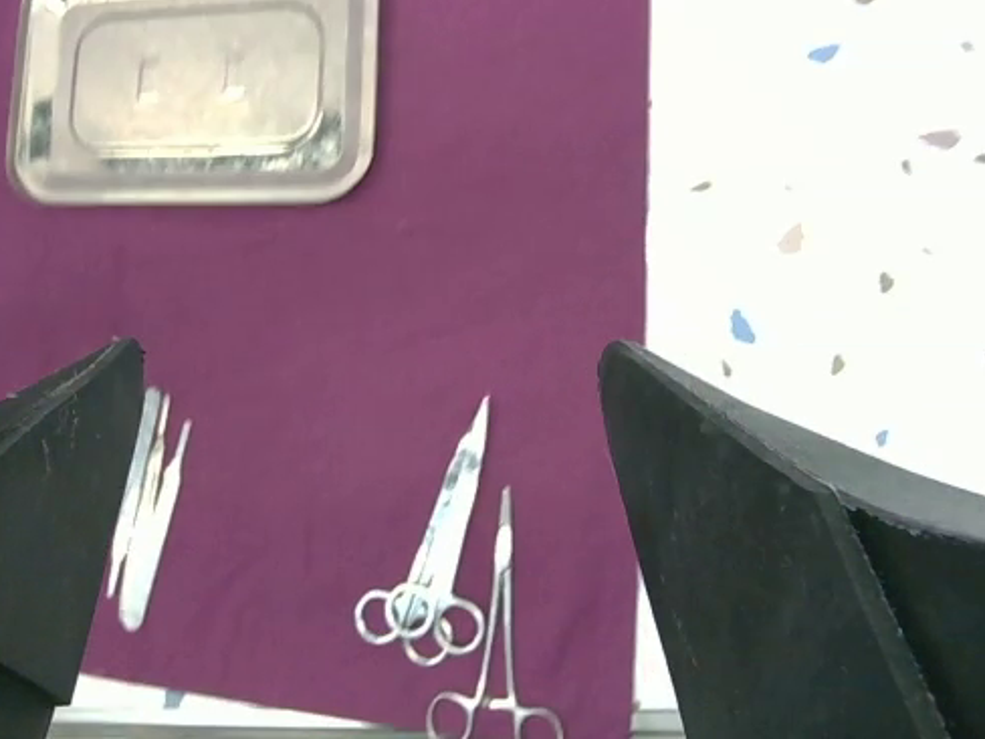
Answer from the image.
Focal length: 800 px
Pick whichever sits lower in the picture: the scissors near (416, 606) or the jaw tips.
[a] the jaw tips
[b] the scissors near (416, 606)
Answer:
b
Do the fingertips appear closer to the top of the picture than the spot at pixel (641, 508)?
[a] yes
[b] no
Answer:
a
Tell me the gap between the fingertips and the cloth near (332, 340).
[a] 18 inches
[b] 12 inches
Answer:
b
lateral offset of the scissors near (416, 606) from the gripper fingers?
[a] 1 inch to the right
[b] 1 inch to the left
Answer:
a
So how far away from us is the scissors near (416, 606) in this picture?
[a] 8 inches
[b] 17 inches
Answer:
b
